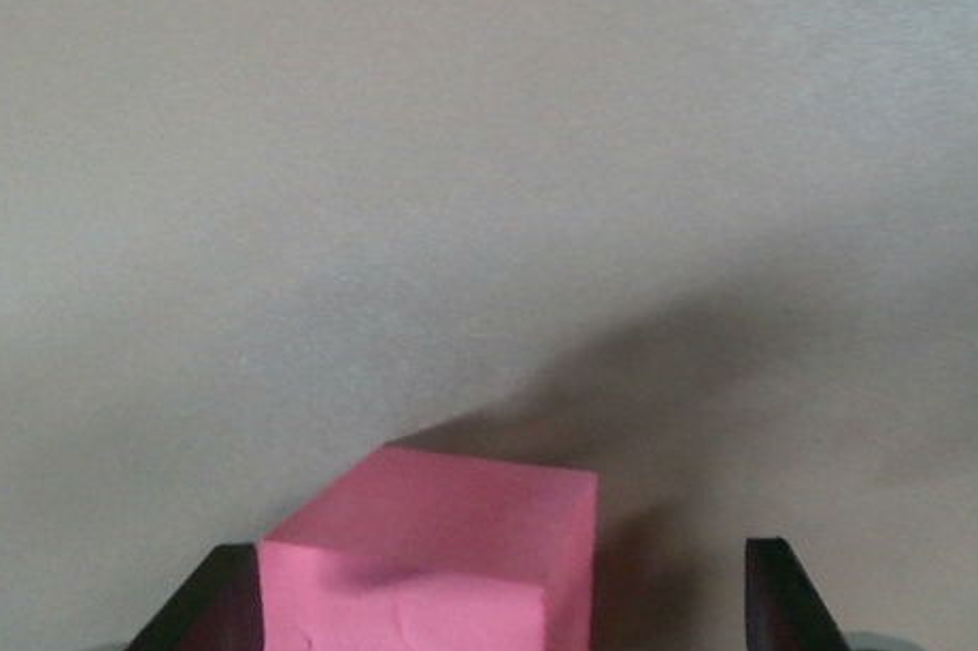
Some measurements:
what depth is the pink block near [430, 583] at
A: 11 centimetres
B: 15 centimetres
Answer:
B
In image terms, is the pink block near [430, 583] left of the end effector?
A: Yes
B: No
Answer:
A
